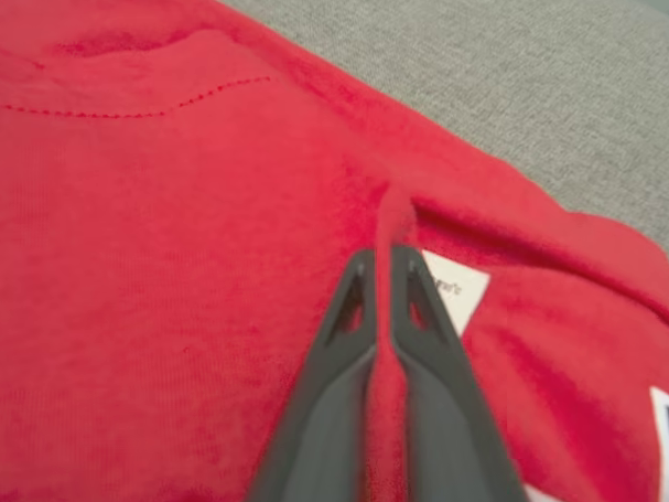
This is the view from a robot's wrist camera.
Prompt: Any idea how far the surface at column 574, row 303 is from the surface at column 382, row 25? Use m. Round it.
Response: 0.11 metres.

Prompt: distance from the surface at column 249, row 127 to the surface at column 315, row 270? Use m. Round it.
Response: 0.04 metres.

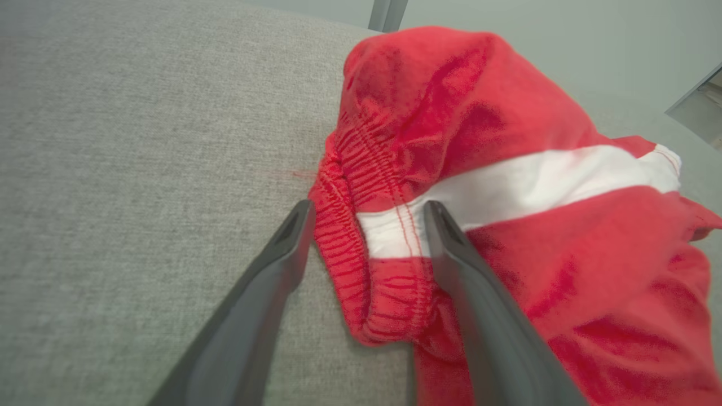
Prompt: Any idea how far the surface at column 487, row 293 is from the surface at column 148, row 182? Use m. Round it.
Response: 0.12 metres.

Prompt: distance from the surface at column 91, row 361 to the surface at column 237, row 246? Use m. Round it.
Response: 0.05 metres.

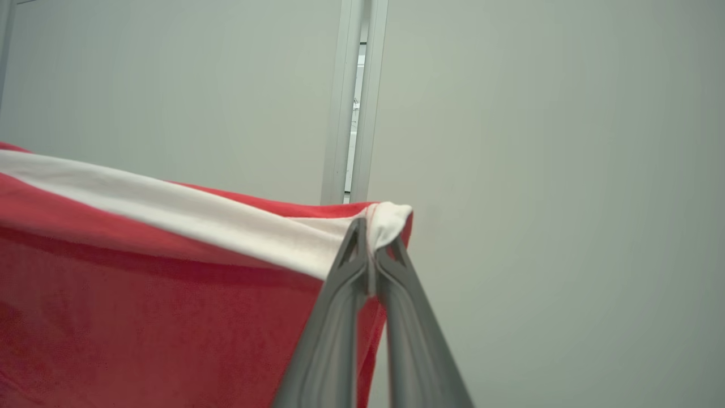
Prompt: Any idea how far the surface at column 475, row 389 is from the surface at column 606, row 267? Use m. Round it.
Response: 0.24 metres.

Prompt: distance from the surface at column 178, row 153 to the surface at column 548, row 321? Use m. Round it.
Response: 0.66 metres.

